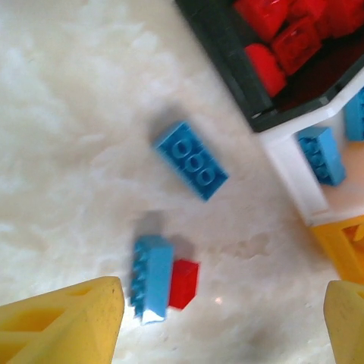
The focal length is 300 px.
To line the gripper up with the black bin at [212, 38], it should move 0.009m left and 0.073m up.
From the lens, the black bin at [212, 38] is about 0.220m away.
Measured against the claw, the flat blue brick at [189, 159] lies left.
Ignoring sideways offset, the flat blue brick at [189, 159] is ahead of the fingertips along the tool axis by 0.155m.
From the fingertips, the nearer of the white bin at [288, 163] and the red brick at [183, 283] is the red brick.
